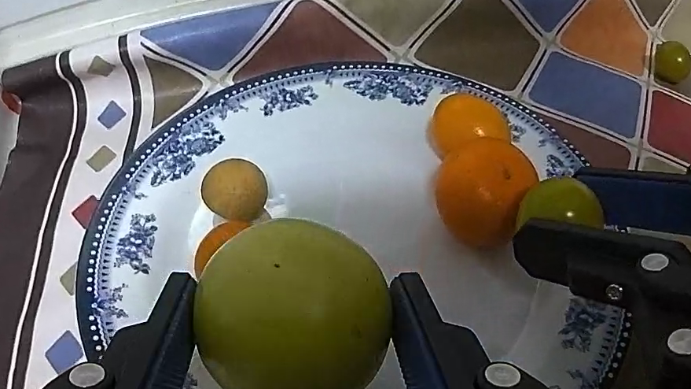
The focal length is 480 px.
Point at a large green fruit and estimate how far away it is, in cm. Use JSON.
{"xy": [292, 305], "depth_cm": 9.4}
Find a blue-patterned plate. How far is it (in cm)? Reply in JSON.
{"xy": [336, 138], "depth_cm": 22.9}
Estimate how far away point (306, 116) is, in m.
0.239
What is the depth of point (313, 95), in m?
0.247
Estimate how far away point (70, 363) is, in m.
0.156
